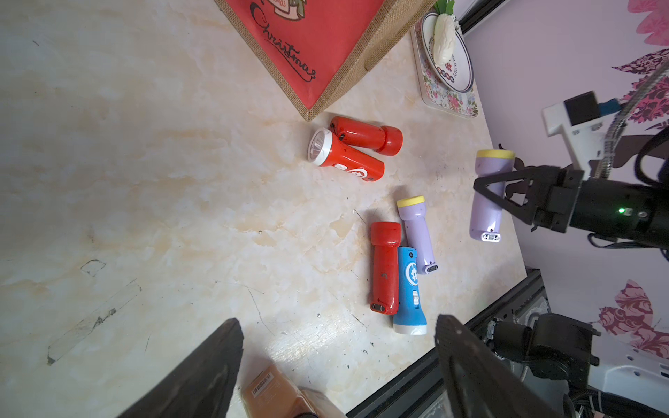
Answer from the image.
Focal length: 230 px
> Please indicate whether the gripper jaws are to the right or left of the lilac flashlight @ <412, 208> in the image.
left
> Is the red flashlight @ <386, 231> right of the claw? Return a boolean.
True
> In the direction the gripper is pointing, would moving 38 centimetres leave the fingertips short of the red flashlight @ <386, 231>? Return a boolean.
False
